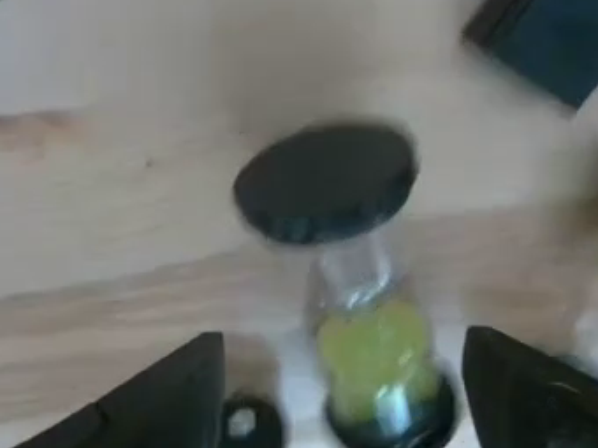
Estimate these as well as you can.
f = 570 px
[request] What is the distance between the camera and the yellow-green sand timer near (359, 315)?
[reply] Somewhere near 17.5 centimeters.
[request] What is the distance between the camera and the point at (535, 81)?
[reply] Somewhere near 14.5 centimeters.
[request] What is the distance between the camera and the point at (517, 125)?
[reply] Somewhere near 16.9 centimeters.
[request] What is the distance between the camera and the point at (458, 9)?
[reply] Somewhere near 14.9 centimeters.
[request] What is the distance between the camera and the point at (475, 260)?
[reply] Somewhere near 19.4 centimeters.
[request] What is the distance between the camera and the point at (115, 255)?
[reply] Somewhere near 17.4 centimeters.
